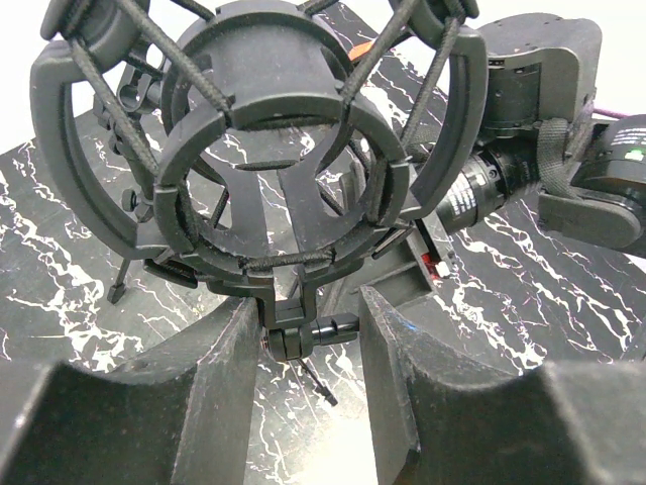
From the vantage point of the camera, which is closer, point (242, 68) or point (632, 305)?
point (242, 68)

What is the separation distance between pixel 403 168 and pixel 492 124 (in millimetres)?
178

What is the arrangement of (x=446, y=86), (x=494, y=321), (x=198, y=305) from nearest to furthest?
(x=198, y=305) < (x=494, y=321) < (x=446, y=86)

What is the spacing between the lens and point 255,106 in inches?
2.94

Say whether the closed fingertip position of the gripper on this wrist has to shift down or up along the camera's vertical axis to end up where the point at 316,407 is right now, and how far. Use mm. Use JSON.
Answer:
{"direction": "down", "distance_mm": 155}

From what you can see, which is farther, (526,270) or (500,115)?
(526,270)

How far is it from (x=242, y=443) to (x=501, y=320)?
1.570 ft

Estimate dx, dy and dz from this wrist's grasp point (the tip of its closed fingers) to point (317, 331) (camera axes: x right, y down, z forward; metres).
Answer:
(0.003, 0.016, 0.007)

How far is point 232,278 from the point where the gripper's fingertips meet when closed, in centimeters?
4.0

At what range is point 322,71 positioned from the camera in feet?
0.266

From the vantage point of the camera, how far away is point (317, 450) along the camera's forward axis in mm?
407

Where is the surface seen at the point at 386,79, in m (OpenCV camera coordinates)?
(0.111, -0.262, 0.621)

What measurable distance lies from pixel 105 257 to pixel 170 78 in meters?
0.404

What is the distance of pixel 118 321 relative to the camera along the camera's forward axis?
16.40 inches

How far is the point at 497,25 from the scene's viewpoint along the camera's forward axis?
23.4 cm

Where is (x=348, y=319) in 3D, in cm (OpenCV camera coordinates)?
(1.3, 3.0, 16.0)

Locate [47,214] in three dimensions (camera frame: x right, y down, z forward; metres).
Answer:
(-0.303, -0.035, 0.444)

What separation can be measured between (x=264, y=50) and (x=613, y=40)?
568 mm

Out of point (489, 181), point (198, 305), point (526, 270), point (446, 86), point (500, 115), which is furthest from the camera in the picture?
point (446, 86)

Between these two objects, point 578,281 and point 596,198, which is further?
point 578,281

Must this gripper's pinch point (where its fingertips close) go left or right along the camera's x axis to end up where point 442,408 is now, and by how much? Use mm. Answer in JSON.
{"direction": "right", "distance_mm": 17}

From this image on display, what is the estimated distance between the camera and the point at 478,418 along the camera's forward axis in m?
0.044

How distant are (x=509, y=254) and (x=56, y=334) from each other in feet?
1.829

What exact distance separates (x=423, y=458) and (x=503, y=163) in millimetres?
240

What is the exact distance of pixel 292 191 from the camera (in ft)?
0.455

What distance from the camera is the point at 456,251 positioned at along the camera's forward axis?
0.528 m

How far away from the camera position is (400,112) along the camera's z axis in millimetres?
600
